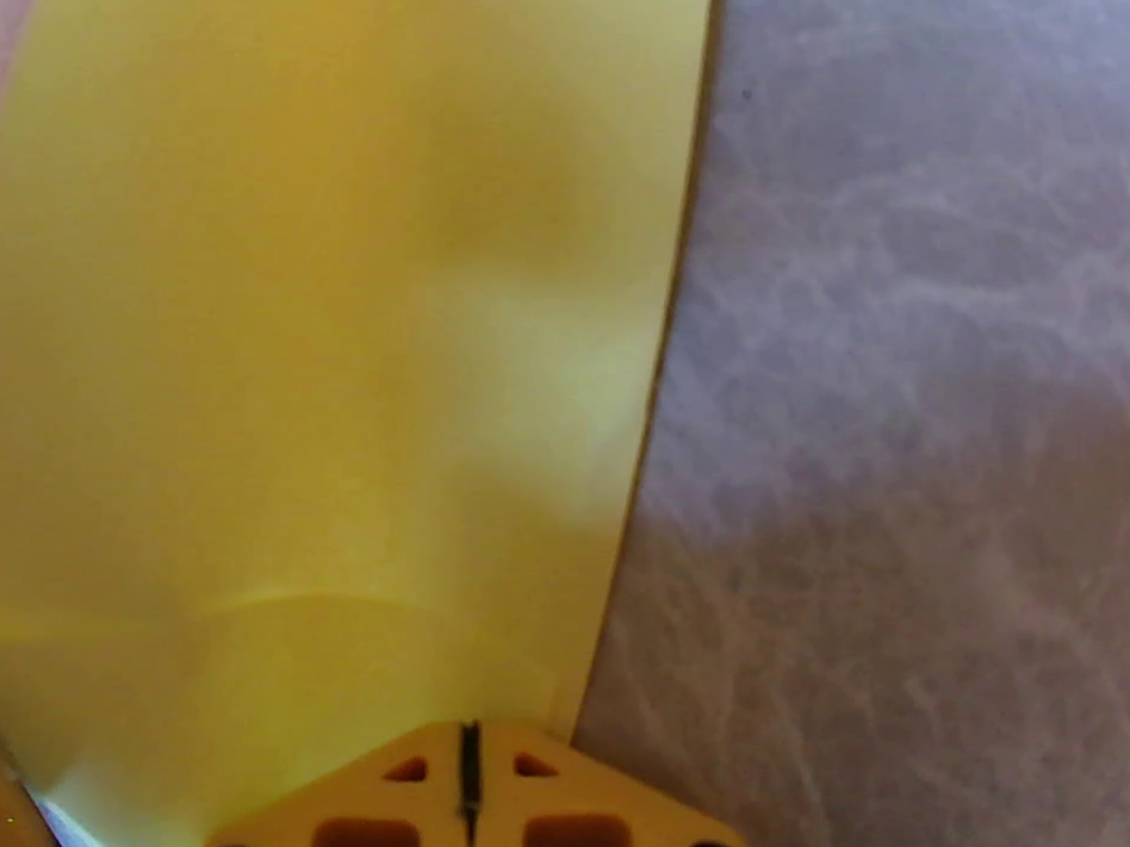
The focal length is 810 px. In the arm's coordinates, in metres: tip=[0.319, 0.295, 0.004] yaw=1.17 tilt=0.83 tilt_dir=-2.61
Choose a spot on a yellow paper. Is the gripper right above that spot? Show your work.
Yellow paper: at (346, 460)
Spot straight below the gripper: (490, 722)
Offset right in the picture ≈ -0.017 m
Offset up in the picture ≈ 0.033 m
Picture right, in the arm's axes = (cos(yaw), sin(yaw)) = (cos(1.17), sin(1.17)) = (0.390, 0.921)
Picture up, in the arm's axes = (-sin(yaw), cos(yaw)) = (-0.921, 0.390)
Move = offset right * picture right + offset up * picture up = -0.017 * (0.390, 0.921) + 0.033 * (-0.921, 0.390) = (-0.037, -0.003) m
Target = tip + move = (0.319, 0.295) + (-0.037, -0.003) = (0.282, 0.292) m
Distance to move = sqrt((-0.037)^2 + (-0.003)^2) = 0.037 m
Lined up (within 0.02 m)? 0.037 >= 0.02, so no
